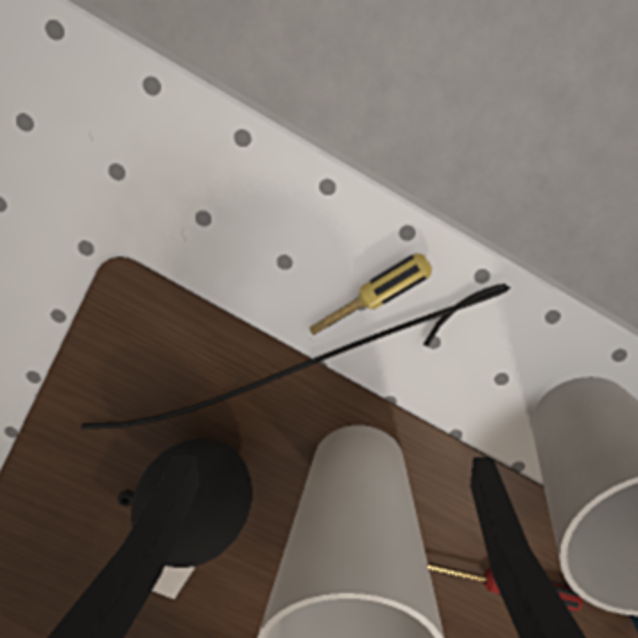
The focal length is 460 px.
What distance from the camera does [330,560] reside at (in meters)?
0.221

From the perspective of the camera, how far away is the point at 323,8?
0.731 metres

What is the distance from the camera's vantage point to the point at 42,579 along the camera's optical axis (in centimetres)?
40.5

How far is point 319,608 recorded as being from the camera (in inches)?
10.80

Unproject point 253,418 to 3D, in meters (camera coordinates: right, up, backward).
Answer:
(-0.040, -0.060, -0.313)

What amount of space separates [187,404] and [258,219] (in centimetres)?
13.2

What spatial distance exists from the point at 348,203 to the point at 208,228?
0.078 metres

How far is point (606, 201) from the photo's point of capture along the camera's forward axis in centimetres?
83.1

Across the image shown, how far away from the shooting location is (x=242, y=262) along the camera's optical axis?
26.4cm

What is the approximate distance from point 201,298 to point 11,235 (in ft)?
0.357

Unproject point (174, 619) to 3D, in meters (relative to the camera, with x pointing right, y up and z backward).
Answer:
(-0.108, -0.226, -0.414)

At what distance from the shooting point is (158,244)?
0.868 feet

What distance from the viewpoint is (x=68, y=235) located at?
0.268 meters
